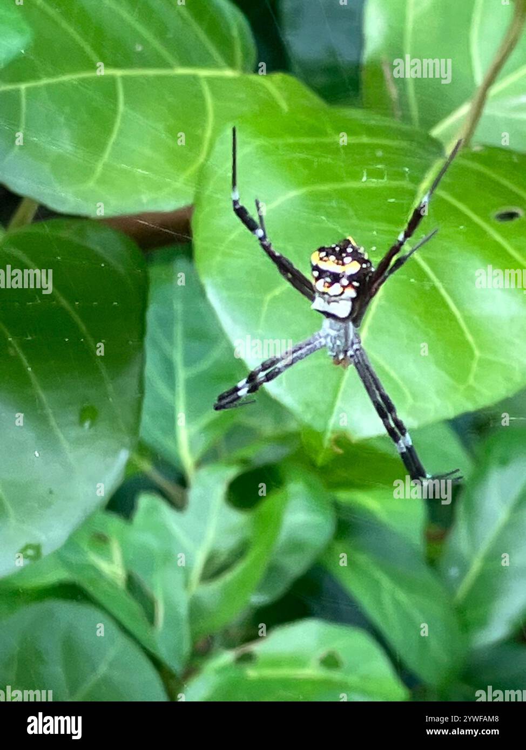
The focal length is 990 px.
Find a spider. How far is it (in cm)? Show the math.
Pixel: (340, 311)
Opposite edges: (235, 130), (412, 478)
Size in the image = sqrt((412 - 235)^2 + (478 - 130)^2) = 390 px
True size ≈ 5.8 cm
Depth = focal length * true size / size in the image = 990 * 5.8 / 390 = 14.7 cm
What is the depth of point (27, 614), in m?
0.188
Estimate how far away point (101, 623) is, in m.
0.187
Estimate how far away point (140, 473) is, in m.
0.188
